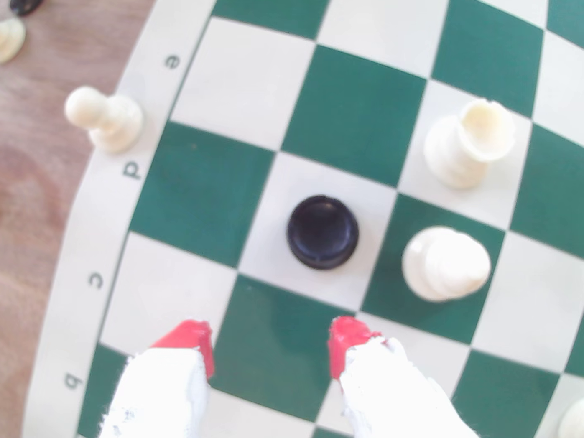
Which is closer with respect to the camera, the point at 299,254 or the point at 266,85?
the point at 299,254

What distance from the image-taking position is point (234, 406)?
15.0cm

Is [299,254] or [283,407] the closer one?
[299,254]

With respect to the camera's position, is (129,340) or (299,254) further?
(129,340)

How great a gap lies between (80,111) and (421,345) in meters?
0.12

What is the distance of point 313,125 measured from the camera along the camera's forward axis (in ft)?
0.51

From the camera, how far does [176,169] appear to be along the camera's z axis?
0.513 ft

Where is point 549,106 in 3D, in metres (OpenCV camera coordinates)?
(0.086, -0.038, 0.149)

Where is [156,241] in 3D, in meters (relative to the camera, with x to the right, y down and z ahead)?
(-0.042, 0.007, 0.155)

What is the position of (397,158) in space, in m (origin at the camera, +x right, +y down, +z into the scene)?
(0.032, -0.018, 0.152)

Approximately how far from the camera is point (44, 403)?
0.15 meters

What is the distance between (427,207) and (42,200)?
12.7 centimetres

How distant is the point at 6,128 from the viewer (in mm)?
163

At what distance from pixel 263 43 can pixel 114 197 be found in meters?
0.07

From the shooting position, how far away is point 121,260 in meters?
0.15

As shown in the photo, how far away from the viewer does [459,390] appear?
145 millimetres

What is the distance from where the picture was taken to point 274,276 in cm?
15.2

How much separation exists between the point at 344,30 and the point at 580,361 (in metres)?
0.14

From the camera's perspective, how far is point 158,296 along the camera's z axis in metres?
0.15

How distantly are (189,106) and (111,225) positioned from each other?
4.5 centimetres

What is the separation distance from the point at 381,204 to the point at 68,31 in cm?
12.8
